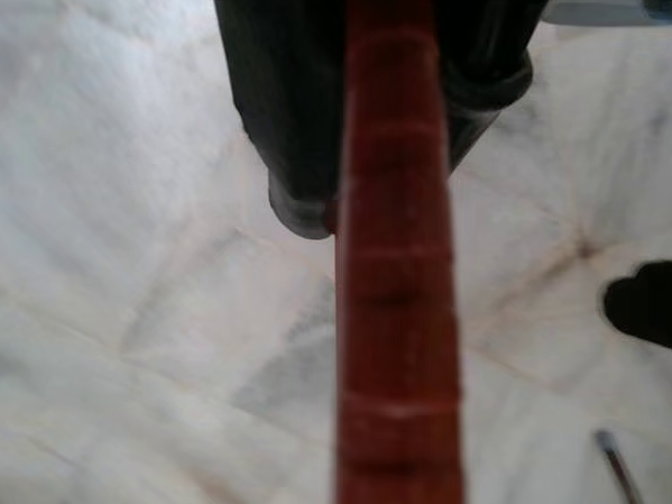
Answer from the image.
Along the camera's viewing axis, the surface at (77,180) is 581 mm out.
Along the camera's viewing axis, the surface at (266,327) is 644 mm out.
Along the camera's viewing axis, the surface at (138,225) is 600 mm out.
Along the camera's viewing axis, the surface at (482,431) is 730 mm out.
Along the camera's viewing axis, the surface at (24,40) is 543 mm out.
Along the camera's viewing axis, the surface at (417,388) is 49 mm out.
